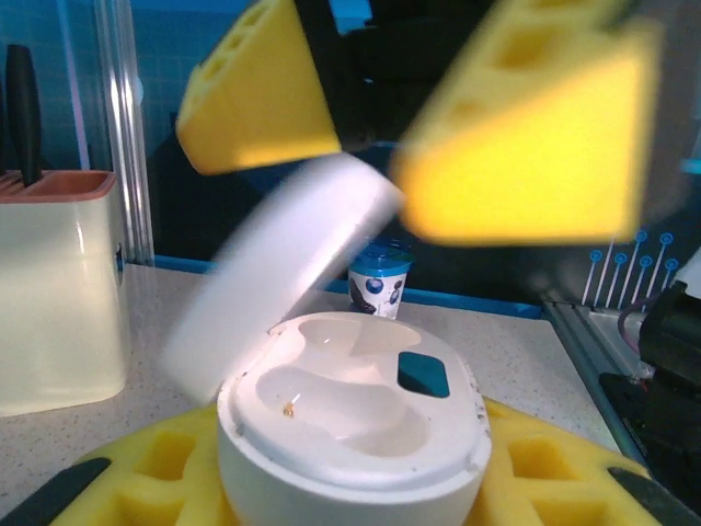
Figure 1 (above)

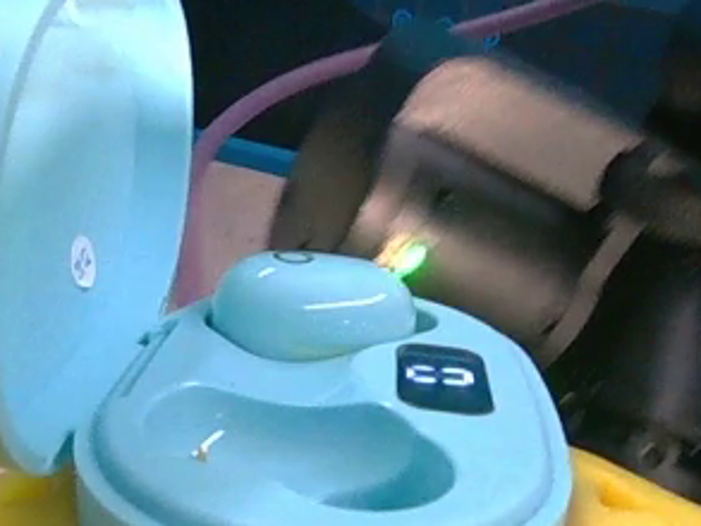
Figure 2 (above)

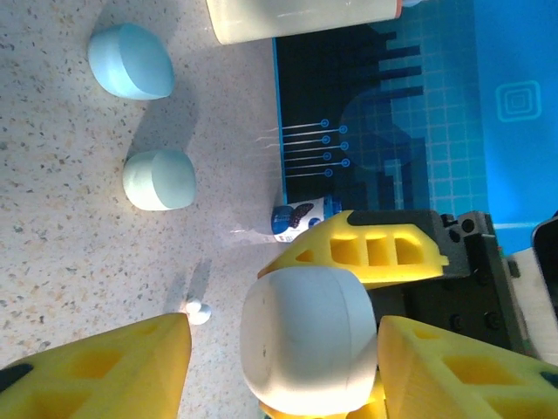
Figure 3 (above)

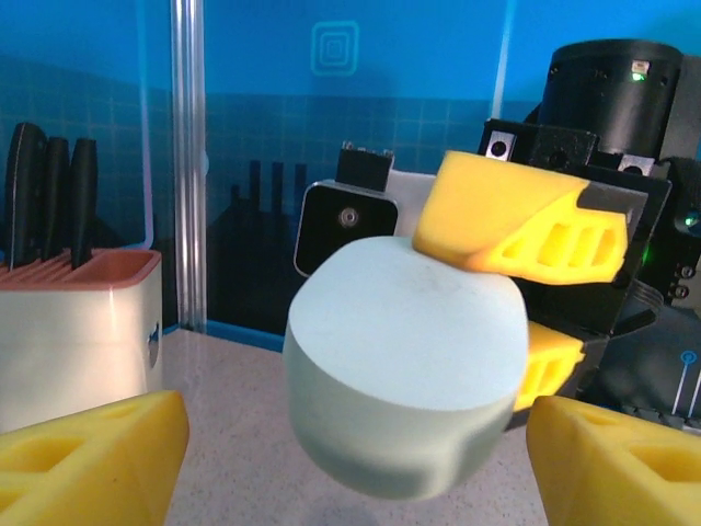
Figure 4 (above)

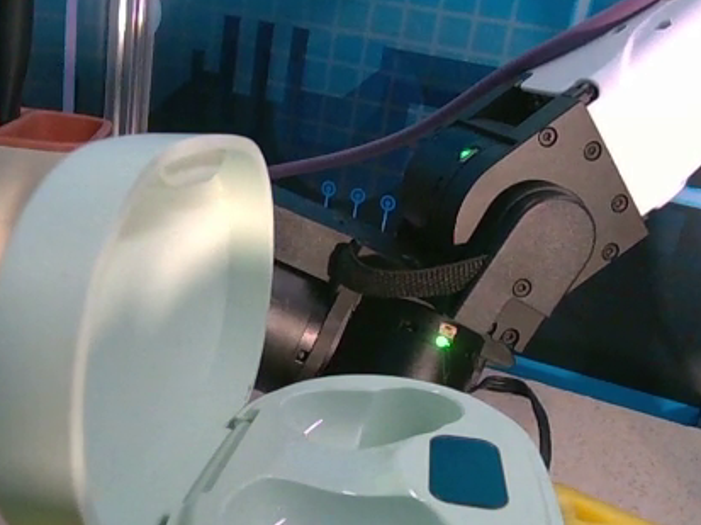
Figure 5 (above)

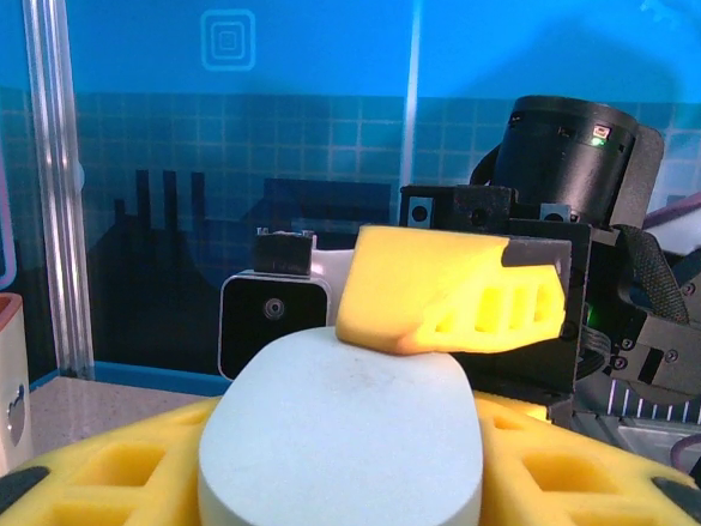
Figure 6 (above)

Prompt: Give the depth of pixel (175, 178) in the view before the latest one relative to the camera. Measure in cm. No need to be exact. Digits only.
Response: 8

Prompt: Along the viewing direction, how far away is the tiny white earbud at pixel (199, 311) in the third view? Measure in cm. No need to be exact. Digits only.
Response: 28

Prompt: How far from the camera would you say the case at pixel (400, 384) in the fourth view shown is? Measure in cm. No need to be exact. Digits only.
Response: 6

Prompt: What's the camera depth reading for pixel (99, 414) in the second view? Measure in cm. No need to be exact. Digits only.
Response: 7

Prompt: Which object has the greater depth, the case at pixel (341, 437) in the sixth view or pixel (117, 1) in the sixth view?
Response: pixel (117, 1) in the sixth view

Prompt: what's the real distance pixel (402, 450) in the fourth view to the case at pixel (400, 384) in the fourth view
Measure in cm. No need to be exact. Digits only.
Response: 1

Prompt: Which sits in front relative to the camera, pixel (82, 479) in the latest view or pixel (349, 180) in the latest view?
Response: pixel (82, 479) in the latest view

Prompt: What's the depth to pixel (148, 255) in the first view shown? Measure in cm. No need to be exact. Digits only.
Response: 79

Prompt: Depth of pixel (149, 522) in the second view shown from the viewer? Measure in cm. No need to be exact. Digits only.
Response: 6

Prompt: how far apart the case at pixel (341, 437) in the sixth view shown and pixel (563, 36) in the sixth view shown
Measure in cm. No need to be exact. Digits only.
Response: 62

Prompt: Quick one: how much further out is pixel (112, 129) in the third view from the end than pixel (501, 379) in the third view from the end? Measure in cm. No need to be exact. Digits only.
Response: 55

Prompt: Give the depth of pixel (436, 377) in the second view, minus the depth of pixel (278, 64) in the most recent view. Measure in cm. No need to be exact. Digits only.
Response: -52

